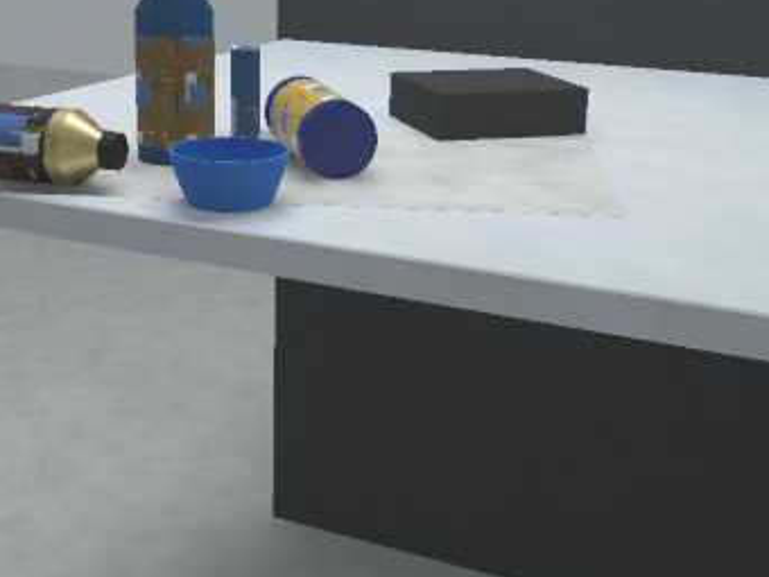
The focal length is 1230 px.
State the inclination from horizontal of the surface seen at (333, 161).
~90°
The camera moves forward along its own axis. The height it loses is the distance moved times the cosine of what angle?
~71°
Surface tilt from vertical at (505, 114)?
~0°
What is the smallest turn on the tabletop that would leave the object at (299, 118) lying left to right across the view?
~72°
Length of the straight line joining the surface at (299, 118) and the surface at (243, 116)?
~6.2 in
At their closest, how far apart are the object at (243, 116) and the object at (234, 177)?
~7.4 in
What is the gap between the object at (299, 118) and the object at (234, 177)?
~1.6 in
